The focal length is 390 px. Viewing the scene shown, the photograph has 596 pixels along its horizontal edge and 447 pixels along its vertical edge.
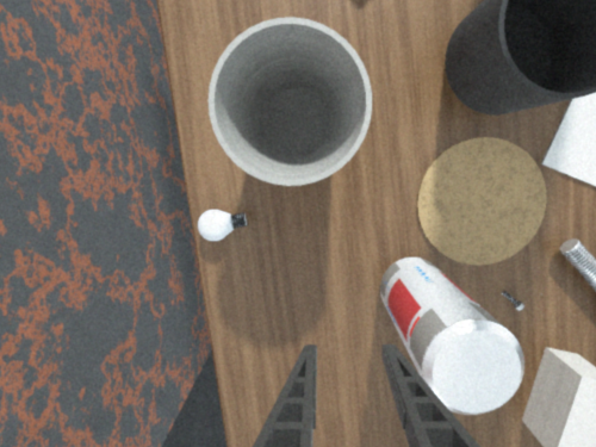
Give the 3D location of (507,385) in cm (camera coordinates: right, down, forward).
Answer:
(10.8, 8.3, 19.9)

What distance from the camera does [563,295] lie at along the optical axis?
1.072ft

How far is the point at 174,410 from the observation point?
919 mm

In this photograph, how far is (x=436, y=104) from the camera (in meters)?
0.30

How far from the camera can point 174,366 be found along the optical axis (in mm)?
944

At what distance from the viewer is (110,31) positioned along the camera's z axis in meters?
0.79

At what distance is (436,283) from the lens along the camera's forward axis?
0.837 feet

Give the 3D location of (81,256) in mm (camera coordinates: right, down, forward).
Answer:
(-338, 52, 628)

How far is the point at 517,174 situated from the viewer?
1.008ft

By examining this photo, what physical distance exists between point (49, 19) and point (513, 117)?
2.200 ft

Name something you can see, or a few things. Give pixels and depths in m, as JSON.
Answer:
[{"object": "can", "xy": [452, 339], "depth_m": 0.195}, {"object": "coaster", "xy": [482, 200], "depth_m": 0.312}, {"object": "bolt", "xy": [514, 300], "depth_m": 0.324}, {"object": "bulb", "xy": [219, 223], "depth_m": 0.304}, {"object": "block", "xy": [569, 407], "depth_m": 0.296}, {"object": "cup", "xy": [290, 101], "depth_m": 0.304}]

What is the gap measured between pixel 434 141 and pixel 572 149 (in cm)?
11.1

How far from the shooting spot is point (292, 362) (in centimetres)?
34.5
